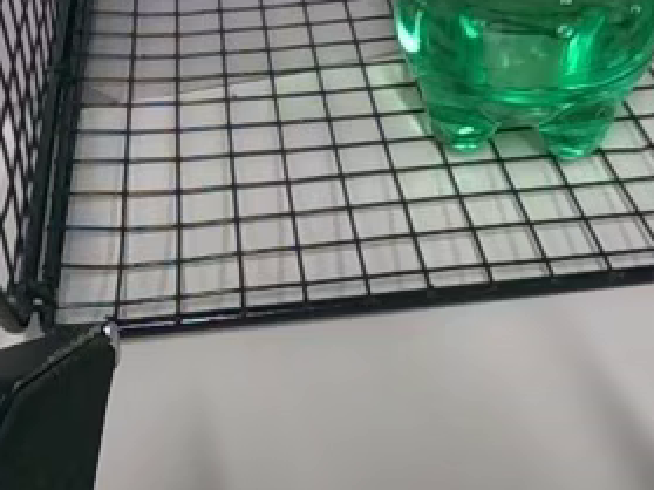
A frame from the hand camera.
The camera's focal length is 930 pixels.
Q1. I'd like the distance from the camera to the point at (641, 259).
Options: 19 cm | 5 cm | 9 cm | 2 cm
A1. 19 cm

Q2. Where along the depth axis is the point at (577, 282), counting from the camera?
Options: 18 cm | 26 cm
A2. 18 cm

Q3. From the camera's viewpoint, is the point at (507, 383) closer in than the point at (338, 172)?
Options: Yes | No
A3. Yes

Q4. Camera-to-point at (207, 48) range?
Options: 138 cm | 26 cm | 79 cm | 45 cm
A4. 26 cm

